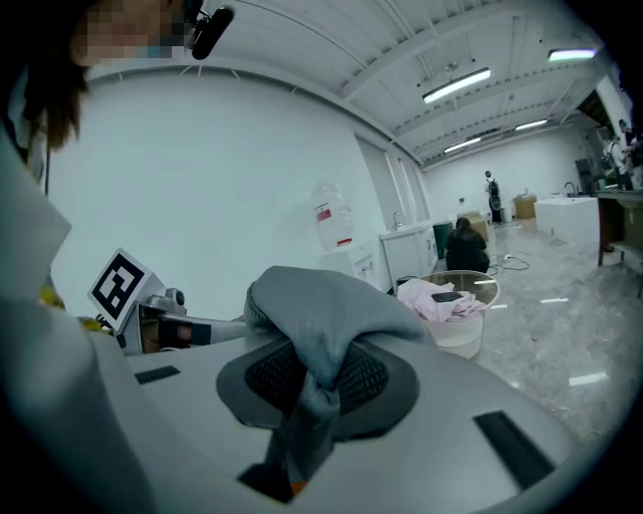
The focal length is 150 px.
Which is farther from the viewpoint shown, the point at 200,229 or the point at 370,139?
the point at 370,139

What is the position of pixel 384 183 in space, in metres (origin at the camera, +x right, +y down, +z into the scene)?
(1.146, -1.284, 2.578)

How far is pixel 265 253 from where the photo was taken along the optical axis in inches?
35.57

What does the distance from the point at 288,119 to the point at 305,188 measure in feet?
2.476

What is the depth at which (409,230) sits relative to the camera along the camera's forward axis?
1.498 meters

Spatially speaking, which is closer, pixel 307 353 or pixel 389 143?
pixel 307 353

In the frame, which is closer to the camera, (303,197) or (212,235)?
(212,235)

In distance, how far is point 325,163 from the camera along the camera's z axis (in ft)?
4.434

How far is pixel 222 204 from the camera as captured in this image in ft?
2.533

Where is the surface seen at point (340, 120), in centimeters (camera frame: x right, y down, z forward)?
(23.9, -180.3, 169.9)

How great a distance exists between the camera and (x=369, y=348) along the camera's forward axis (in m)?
0.069

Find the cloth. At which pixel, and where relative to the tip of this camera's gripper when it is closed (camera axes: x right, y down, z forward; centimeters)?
(323, 306), offset (0.7, -1.9, -1.6)

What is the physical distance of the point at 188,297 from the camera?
1.978 feet

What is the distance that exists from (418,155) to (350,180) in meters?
3.862

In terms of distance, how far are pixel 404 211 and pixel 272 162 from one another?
111.91 inches

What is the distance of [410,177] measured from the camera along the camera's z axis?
3493 mm

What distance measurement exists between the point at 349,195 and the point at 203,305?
151.0cm

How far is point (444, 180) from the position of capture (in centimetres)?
386.3
